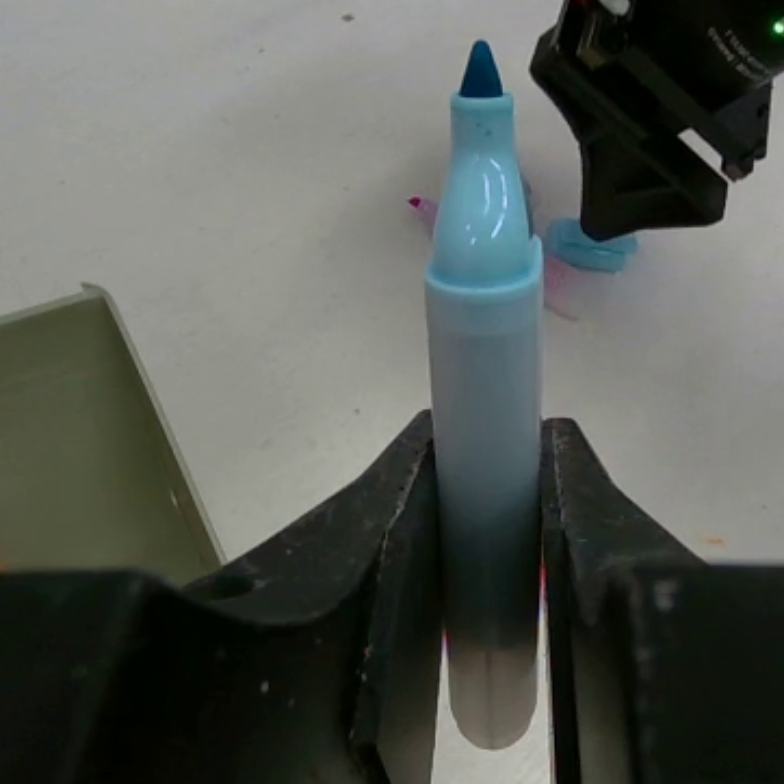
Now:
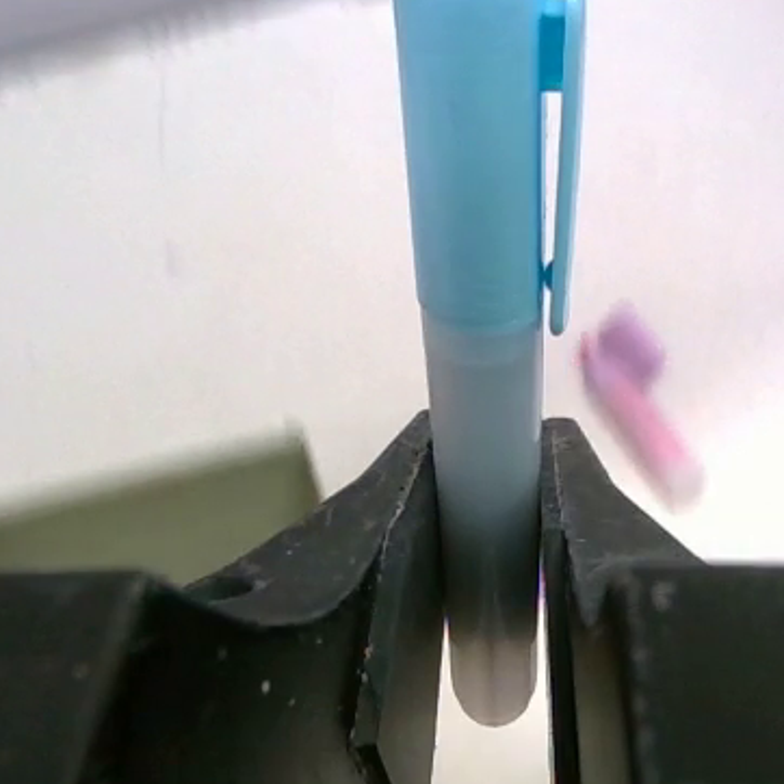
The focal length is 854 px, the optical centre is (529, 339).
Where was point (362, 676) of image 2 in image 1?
on the gripper
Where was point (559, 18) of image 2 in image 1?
moved
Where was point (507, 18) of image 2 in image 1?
moved
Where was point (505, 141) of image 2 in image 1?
moved
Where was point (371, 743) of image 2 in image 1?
on the gripper
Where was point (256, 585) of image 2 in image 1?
on the gripper
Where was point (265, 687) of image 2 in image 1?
on the gripper
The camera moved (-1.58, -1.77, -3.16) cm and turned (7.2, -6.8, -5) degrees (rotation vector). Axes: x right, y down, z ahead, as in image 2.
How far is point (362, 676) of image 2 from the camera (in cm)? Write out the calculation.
In image 1: it moves with the camera, so can't triangulate
Estimated depth ≈ 8.4 cm
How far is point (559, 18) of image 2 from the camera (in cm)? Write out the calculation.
In image 1: it moved, so can't triangulate
Estimated depth ≈ 8.4 cm
